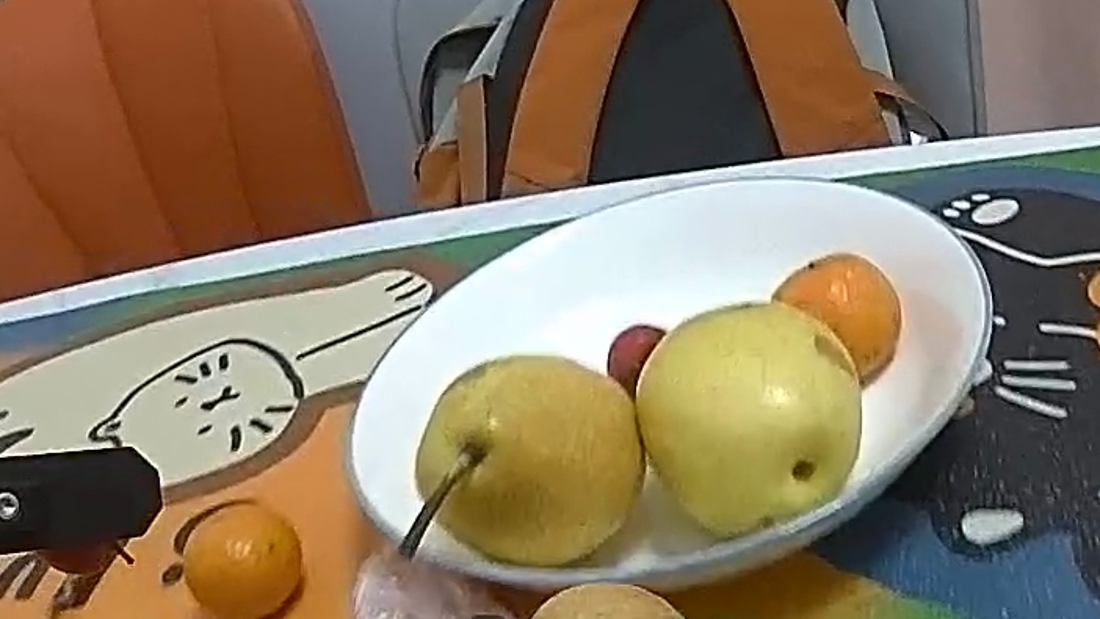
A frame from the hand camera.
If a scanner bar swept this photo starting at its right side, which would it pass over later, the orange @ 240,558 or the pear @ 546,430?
the orange
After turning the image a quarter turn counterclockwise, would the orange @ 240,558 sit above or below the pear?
below
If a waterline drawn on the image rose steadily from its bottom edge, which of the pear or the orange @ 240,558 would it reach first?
the orange
